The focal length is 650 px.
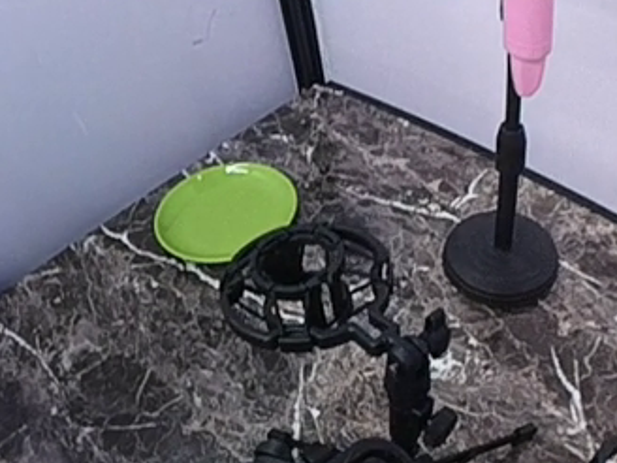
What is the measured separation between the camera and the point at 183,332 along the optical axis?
57.2 centimetres

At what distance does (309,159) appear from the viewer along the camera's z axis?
73.3 cm

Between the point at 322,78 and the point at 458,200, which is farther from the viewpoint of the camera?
the point at 322,78

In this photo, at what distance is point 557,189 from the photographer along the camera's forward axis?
654mm

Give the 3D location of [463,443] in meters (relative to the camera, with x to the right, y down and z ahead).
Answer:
(0.121, 0.156, 0.462)

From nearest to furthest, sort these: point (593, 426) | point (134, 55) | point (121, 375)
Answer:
point (593, 426), point (121, 375), point (134, 55)

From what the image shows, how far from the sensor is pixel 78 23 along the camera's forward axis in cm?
63.2

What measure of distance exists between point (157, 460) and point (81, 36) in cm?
44.5

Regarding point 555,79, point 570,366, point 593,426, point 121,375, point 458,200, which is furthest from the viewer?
point 458,200

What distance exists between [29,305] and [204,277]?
0.622 ft

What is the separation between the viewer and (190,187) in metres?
0.703

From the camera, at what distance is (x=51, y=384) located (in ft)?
1.780

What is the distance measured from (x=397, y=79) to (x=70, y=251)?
44.1 cm

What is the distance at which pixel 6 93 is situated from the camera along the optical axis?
60.7cm

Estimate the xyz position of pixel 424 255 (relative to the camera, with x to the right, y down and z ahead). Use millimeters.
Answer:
(110, 21, 607)

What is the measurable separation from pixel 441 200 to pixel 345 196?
10.1 cm

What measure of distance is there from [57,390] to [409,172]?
16.63 inches

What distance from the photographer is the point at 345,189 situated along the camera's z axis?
0.688 metres

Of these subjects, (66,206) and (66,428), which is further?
(66,206)

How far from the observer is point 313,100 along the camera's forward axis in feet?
2.701

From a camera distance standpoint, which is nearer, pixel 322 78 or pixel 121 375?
pixel 121 375

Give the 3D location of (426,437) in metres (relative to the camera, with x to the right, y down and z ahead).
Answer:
(0.062, 0.103, 0.314)

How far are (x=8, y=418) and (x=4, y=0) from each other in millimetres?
408
